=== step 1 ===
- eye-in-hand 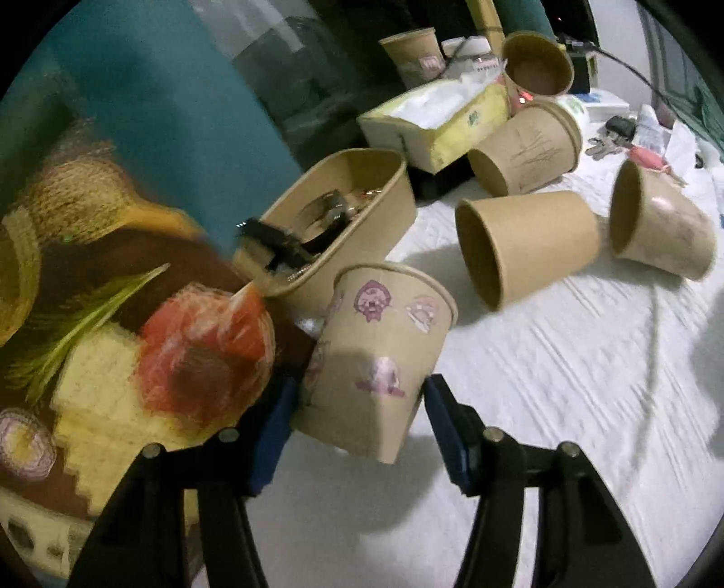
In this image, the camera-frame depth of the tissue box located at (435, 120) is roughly 17.9 cm.
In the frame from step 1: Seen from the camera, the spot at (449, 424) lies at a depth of 8.4 cm.
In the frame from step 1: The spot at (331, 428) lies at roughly 10.3 cm from the camera.
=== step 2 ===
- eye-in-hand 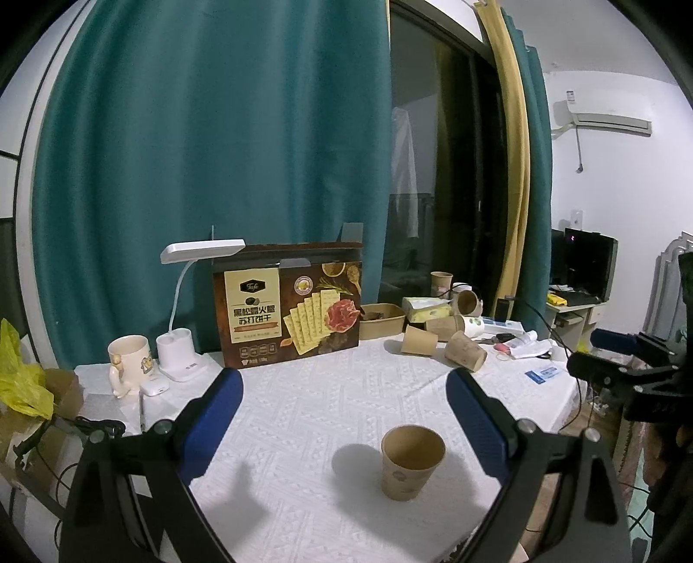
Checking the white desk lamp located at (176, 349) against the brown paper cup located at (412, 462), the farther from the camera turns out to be the white desk lamp.
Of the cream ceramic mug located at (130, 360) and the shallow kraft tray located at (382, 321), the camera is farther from the shallow kraft tray.
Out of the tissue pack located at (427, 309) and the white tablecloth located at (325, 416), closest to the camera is the white tablecloth.
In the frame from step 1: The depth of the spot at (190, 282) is 11.9 cm.
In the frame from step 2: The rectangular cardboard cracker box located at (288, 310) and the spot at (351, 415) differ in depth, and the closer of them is the spot at (351, 415).
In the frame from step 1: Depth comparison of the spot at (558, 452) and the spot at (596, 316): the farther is the spot at (596, 316).
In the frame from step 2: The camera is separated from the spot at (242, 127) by 47.7 cm.
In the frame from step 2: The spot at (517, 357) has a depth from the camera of 56.4 cm.
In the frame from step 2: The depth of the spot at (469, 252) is 124.7 cm.
